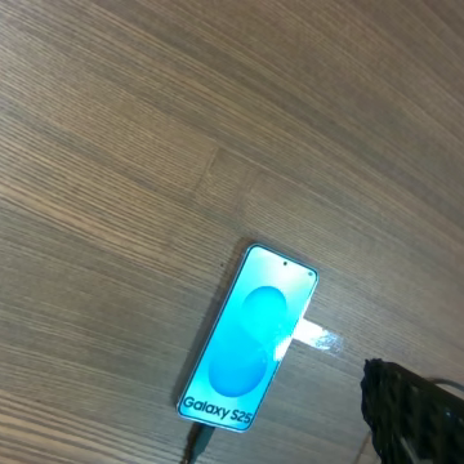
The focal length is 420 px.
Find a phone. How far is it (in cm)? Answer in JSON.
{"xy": [273, 285], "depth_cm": 32.9}
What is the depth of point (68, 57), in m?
0.265
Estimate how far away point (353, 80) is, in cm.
33.3
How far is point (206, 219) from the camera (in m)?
0.312
